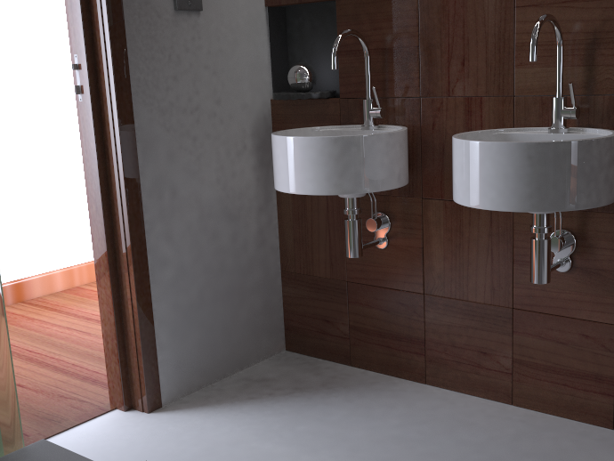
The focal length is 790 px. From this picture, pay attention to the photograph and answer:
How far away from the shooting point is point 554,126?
2.11 meters

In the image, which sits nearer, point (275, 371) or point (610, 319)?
point (610, 319)

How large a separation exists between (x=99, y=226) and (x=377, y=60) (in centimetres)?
102

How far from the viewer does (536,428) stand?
2.27 meters

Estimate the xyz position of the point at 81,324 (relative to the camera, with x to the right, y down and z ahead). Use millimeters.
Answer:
(-985, 411, 3495)

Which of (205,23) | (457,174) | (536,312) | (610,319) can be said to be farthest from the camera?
(205,23)

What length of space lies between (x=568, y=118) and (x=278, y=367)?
4.51 ft

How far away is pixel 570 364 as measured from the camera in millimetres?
2279

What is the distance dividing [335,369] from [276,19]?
127cm

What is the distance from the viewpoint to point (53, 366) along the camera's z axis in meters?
3.00

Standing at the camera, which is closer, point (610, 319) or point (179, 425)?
point (610, 319)

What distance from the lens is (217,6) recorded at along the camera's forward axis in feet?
8.57

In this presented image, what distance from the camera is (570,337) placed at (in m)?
2.26

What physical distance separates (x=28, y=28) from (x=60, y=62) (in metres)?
0.22

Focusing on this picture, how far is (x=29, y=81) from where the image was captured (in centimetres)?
386

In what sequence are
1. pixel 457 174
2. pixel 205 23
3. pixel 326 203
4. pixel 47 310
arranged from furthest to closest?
pixel 47 310, pixel 326 203, pixel 205 23, pixel 457 174

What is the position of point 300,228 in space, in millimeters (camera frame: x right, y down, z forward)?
(-23, -8, 2867)

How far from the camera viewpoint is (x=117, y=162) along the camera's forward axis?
7.85ft

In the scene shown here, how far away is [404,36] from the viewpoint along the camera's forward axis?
244cm

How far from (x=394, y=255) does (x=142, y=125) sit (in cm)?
91

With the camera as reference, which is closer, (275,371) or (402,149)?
(402,149)

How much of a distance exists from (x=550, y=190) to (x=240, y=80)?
1270 mm

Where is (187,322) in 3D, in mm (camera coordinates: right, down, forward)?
(-396, 306, 2635)
